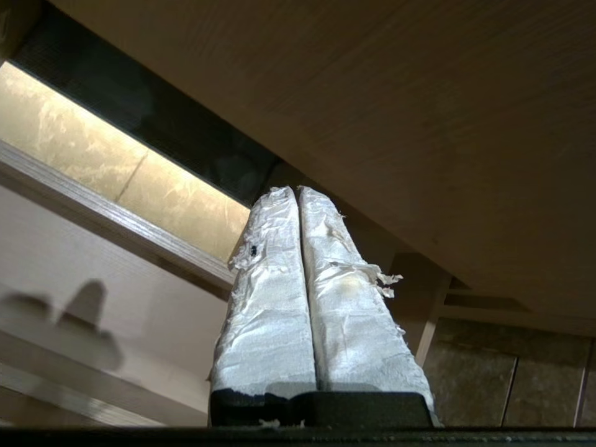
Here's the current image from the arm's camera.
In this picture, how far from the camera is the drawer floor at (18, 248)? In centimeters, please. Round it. About 43 centimeters.
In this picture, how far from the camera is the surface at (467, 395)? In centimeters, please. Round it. About 61 centimeters.
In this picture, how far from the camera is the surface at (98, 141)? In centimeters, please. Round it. About 71 centimeters.
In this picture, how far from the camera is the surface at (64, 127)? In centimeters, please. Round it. About 68 centimeters.
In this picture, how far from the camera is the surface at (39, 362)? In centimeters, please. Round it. About 40 centimeters.
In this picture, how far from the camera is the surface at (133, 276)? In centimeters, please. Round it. About 49 centimeters.
